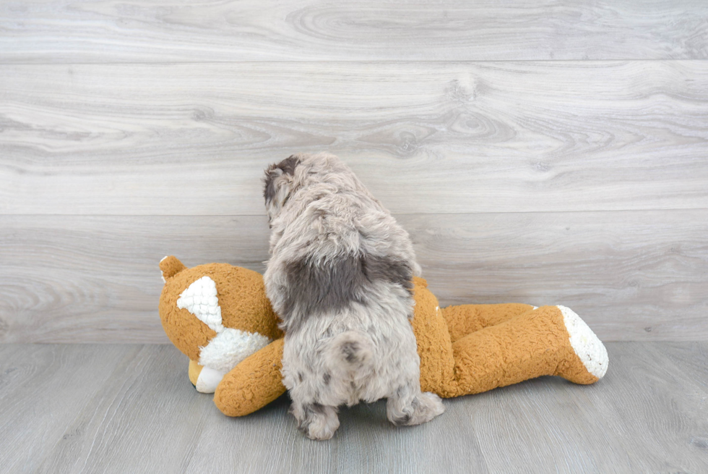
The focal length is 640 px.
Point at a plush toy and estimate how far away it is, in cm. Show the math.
Location: (445, 339)
Opposite edges: (163, 325), (604, 354)
Size in pixels = √((604 - 163)² + (354 - 325)²) = 442 px
Actual size ≈ 50.5 cm
Distance = focal length × actual size / size in pixels = 640 × 50.5 / 442 = 73.1 cm
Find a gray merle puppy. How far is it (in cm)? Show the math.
Location: (342, 295)
Opposite edges: (305, 154), (394, 423)
Size in pixels = √((394 - 305)² + (423 - 154)²) = 283 px
Actual size ≈ 29.2 cm
Distance = focal length × actual size / size in pixels = 640 × 29.2 / 283 = 66.0 cm
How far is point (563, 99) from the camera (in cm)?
82.6
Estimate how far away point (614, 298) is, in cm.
87.6
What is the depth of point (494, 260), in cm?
86.6
